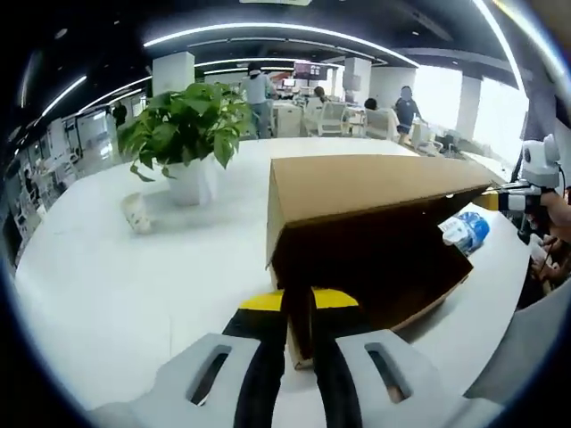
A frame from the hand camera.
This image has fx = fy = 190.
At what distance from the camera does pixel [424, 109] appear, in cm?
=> Approx. 386.7 centimeters.
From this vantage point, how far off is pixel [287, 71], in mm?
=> Approx. 5308 millimeters.
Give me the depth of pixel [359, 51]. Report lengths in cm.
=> Approx. 412.5 centimeters.
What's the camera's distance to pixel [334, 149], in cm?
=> Approx. 87.1 centimeters.
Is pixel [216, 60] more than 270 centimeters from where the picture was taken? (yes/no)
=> Yes.
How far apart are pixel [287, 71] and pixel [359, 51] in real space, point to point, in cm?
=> Approx. 257.1 centimeters.
